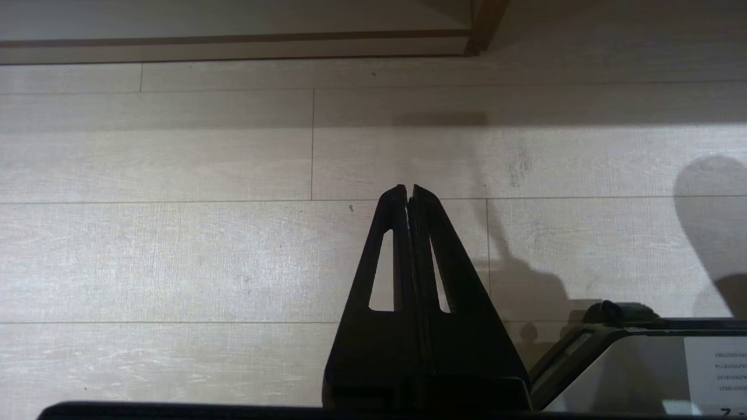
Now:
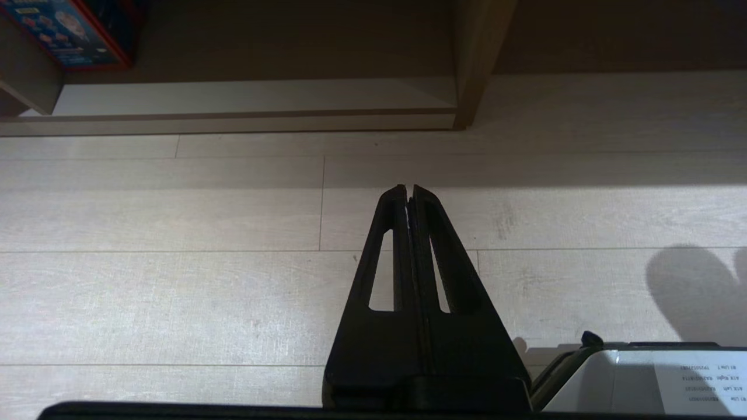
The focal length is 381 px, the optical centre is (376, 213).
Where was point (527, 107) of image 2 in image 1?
[554, 25]
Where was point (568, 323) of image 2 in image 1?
[580, 277]
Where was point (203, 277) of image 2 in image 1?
[186, 231]
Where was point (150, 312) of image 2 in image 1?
[133, 268]
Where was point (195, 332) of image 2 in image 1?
[183, 288]
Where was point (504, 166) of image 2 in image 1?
[522, 100]
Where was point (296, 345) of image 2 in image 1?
[291, 302]
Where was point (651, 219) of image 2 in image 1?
[684, 163]
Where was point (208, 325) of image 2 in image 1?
[196, 282]
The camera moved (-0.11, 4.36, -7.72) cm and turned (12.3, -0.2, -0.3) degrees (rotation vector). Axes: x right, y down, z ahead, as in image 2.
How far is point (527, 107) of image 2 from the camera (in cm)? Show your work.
Same point in image 1: (554, 25)
Lens distortion: small
Corrected for the turn = (554, 25) rotated by (-12.3, 0.2, 0.3) degrees = (543, 119)
Disparity in x = 543 − 527 = 16 px
Pixels from centre = 543 − 376 = 167 px
Depth = (focal length × move right − pixels from centre × move ahead) / disparity = (381 × (-0.11) − 167 × (-7.72)) / 16 = (-41.91 − (-1289.24)) / 16 = 1247.33 / 16 = 78.0 cm
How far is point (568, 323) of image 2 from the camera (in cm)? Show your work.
Same point in image 1: (580, 277)
Lens distortion: small
Corrected for the turn = (580, 277) rotated by (-12.3, 0.2, 0.3) degrees = (594, 367)
Disparity in y = 367 − 323 = 44 px
Pixels from centre = 367 − 213 = 154 px
Depth = (focal length × move down − pixels from centre × move ahead) / disparity = (381 × 4.36 − 154 × (-7.72)) / 44 = (1661.16 − (-1188.88)) / 44 = 2850.04 / 44 = 64.8 cm
